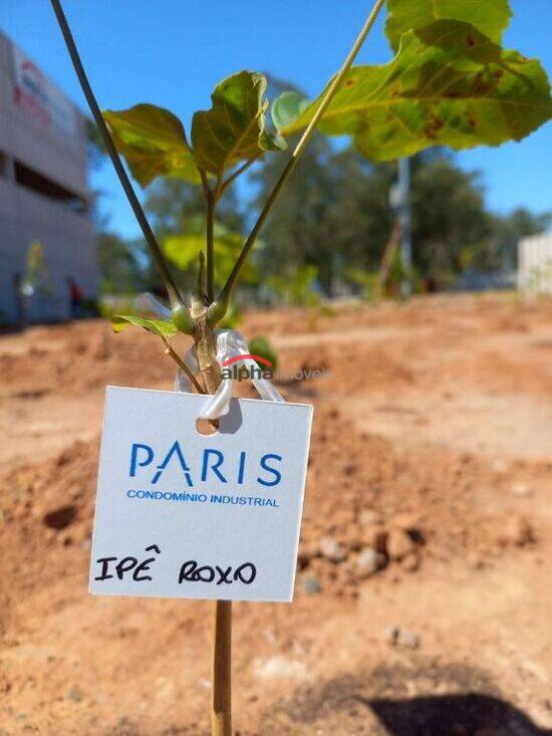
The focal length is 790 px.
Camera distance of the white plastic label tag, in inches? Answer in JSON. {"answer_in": 12.0}
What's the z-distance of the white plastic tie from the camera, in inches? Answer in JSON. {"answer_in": 11.6}
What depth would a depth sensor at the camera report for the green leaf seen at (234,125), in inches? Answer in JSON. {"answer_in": 12.5}
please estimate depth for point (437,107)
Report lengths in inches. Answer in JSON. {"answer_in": 15.0}
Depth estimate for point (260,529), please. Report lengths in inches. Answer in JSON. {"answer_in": 12.2}
